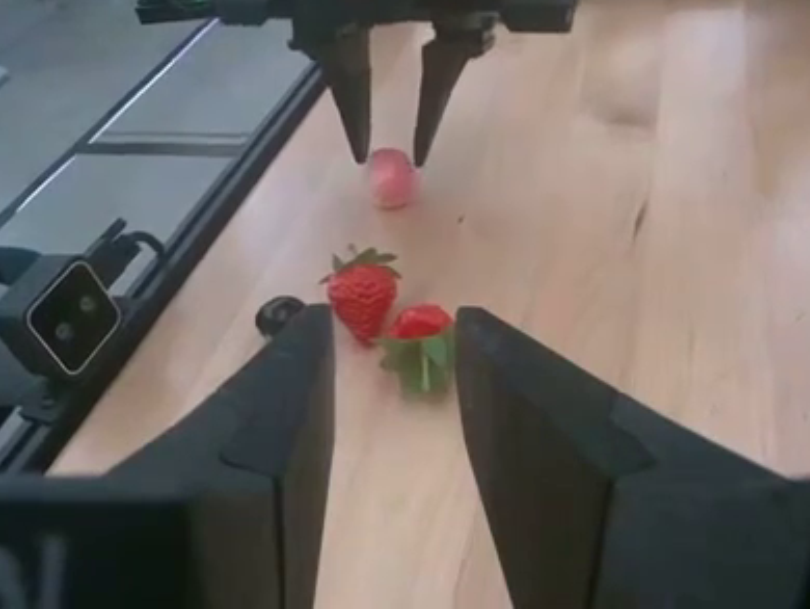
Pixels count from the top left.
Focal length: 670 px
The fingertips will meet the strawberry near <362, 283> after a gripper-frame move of 0.001 m right, 0.072 m down and 0.180 m forward.
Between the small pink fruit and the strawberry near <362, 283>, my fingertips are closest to the strawberry.
